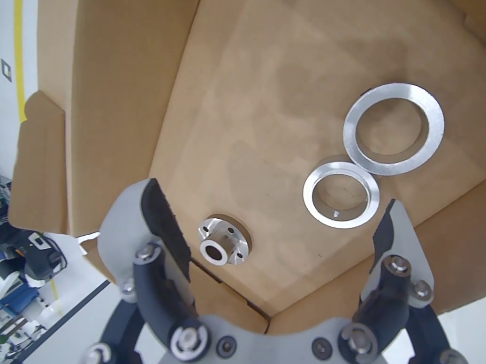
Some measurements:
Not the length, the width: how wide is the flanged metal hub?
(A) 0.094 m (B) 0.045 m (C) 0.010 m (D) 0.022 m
B
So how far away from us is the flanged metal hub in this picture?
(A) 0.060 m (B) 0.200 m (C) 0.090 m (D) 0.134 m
B
